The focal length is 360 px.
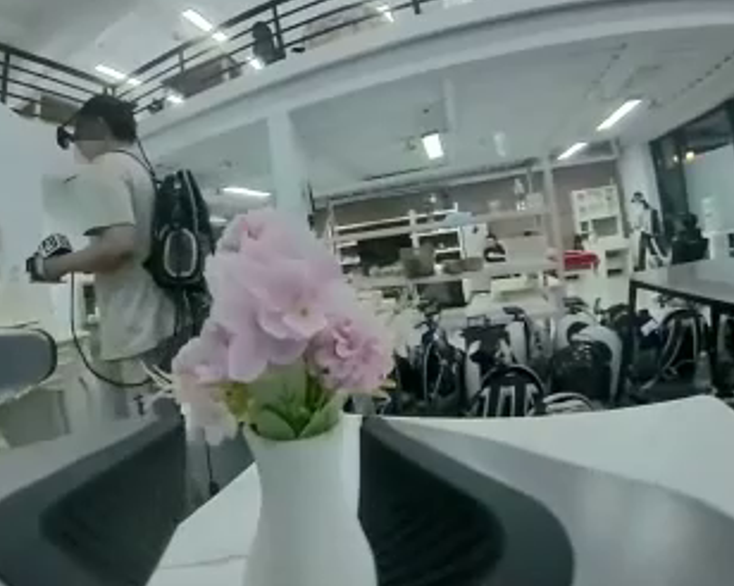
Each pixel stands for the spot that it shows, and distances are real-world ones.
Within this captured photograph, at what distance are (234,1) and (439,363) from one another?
6373 millimetres

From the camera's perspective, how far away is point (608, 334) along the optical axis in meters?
2.005

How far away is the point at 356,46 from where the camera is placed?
2.582 metres

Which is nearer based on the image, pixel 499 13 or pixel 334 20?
pixel 499 13

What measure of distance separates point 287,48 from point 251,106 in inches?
30.38

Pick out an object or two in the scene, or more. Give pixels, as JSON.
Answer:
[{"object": "vase", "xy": [310, 558]}]

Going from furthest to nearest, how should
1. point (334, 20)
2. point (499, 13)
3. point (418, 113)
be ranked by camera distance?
point (418, 113)
point (334, 20)
point (499, 13)

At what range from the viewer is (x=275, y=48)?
312.0 centimetres

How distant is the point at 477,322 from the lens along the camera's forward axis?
2.216 metres

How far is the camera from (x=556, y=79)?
3.192m

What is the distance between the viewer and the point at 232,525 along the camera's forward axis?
0.379 m

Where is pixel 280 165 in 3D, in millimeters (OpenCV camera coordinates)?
(-742, -1124, 2975)

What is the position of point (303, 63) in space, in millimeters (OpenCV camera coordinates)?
(-472, -1982, 2703)

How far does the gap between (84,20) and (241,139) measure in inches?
149.67

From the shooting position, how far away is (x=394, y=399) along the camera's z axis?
2179mm

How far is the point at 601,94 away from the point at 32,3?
27.506 ft

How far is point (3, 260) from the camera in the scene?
1.346 meters

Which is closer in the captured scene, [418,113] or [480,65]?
[480,65]
